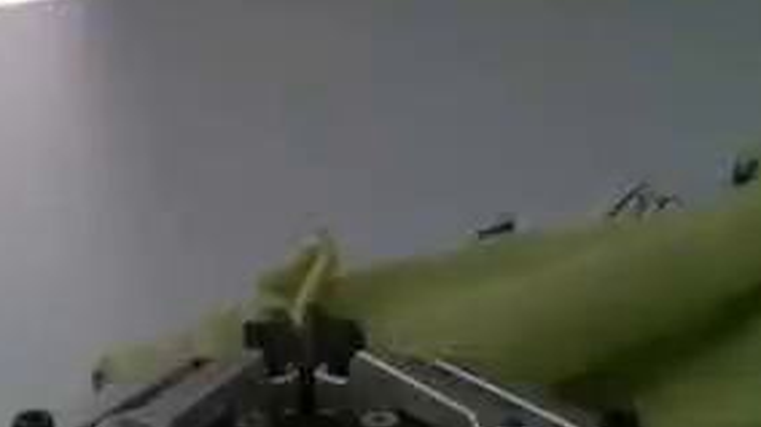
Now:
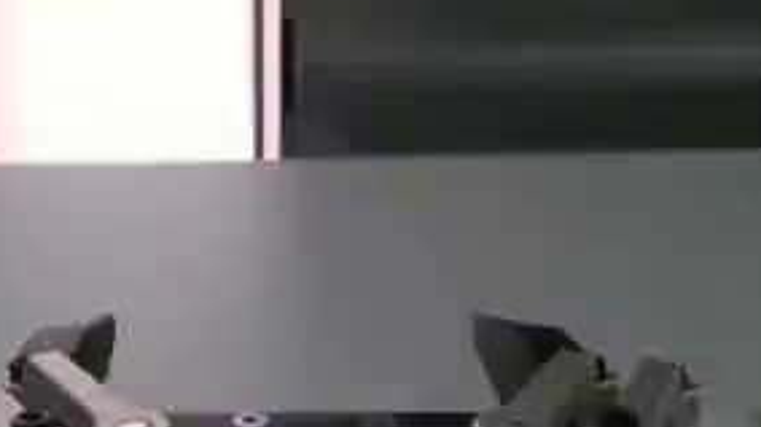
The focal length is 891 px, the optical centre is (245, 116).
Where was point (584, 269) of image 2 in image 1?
[388, 39]
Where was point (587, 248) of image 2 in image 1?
[388, 21]
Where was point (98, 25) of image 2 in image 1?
out of view
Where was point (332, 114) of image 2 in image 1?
out of view
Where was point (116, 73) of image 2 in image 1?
out of view
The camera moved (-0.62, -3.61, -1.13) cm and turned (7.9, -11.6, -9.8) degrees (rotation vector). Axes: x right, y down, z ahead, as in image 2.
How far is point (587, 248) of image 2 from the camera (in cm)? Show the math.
Match in image 1: (388, 21)
Lens distortion: small
Corrected for the turn = (388, 21) rotated by (-7.9, 11.6, 9.8) degrees = (585, 185)
Disparity in y = 185 - 248 = -63 px
Pixels from centre = 185 - 116 = 69 px
Depth = (focal length * move down - pixels from centre * move ahead) / disparity = (891 * (-3.61) - 69 * (-1.13)) / (-63) = (-3216.51 - (-77.97)) / (-63) = -3138.54 / (-63) = 49.8 cm
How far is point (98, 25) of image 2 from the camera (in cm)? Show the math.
Match in image 1: out of view, so can't triangulate
Depth: about 174.0 cm
